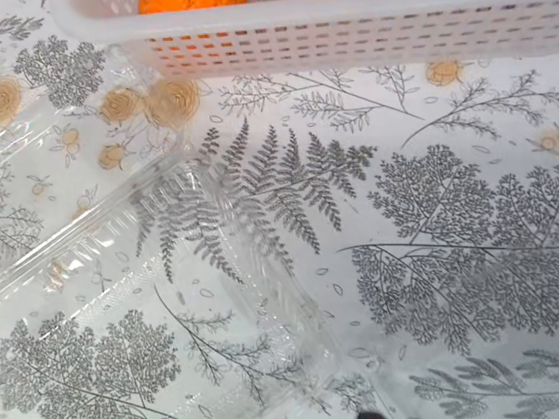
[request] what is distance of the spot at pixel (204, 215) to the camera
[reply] 12.6 in.
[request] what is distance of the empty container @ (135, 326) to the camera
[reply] 11.8 in.
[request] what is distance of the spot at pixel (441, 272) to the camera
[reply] 11.9 in.
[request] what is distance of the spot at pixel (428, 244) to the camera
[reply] 12.1 in.
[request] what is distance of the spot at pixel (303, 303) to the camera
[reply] 11.8 in.
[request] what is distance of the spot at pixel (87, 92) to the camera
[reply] 14.0 in.
